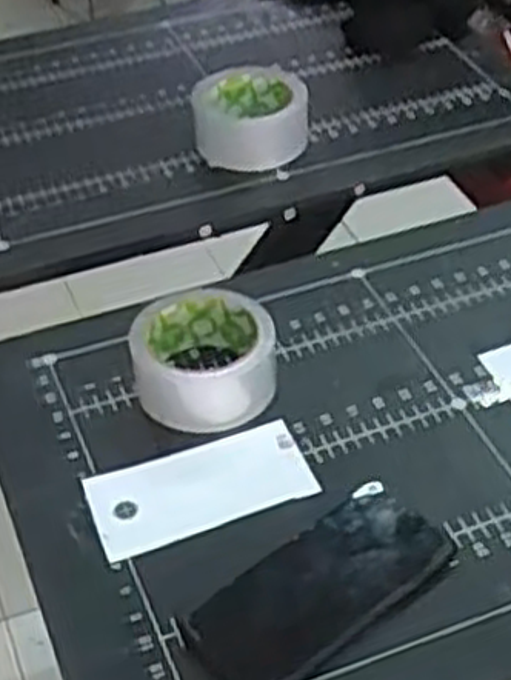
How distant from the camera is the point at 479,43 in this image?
1142 millimetres

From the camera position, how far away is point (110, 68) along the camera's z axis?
1158mm

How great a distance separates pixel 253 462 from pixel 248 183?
1.128 feet

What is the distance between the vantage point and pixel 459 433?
2.393 feet

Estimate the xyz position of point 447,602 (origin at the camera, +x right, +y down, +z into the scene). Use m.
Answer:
(0.113, 0.154, 0.616)

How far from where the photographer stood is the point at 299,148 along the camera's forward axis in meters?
0.99

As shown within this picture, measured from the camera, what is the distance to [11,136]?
1.06m

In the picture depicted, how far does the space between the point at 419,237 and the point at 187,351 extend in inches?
9.22

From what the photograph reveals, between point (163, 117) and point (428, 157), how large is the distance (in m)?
0.27

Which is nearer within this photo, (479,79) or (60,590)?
(60,590)

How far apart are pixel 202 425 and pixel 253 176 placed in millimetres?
311

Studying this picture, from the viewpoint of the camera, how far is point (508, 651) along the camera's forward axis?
0.59 meters

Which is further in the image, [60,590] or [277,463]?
[277,463]

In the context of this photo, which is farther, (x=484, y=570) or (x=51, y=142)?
(x=51, y=142)

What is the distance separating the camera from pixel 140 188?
3.238 ft

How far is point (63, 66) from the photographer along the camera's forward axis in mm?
1140

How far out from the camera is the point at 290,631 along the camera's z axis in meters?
0.59

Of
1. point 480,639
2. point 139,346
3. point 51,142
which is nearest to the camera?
point 480,639

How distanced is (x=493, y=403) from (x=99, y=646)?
12.79 inches

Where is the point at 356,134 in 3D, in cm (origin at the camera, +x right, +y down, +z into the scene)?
(9.5, -19.1, 101.8)

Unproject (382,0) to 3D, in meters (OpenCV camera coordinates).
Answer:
(0.133, -0.353, 1.151)

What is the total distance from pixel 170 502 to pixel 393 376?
0.620ft

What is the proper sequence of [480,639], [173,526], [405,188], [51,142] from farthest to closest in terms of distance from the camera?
[51,142] > [405,188] > [173,526] > [480,639]
